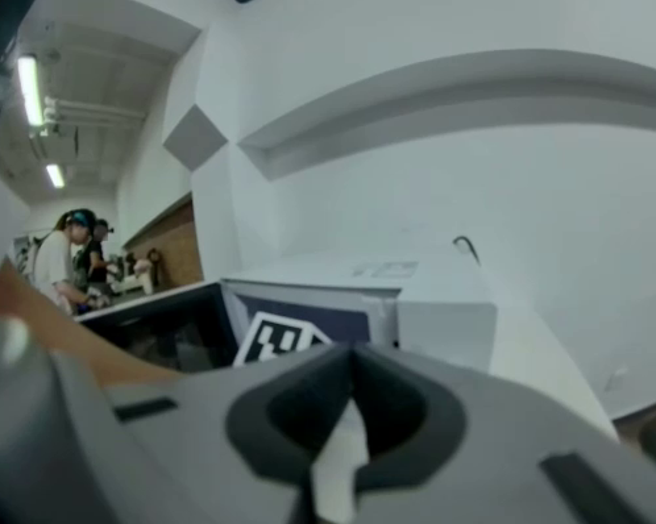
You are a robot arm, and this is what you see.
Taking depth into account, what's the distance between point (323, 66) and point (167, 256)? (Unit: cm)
Close to 229.9 centimetres.
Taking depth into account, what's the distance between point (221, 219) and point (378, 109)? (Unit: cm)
Close to 74.1 centimetres.
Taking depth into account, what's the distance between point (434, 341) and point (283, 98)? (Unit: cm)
Close to 78.2 centimetres.
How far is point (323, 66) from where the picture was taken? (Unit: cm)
I'd estimate 45.6 centimetres.
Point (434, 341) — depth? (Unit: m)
Its depth is about 0.144 metres.
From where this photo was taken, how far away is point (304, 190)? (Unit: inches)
Approximately 30.4 inches.
